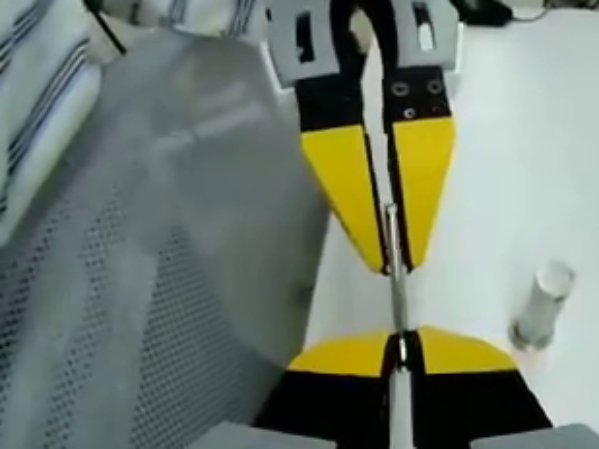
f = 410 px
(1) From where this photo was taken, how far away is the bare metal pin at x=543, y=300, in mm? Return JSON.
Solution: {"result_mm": 159}
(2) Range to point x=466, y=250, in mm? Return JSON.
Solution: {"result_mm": 249}
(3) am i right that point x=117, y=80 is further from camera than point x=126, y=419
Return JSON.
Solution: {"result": true}
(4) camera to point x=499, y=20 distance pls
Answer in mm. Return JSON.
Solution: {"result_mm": 423}
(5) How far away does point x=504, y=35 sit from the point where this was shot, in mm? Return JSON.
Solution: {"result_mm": 409}
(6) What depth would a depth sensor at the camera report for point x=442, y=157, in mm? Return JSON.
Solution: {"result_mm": 119}
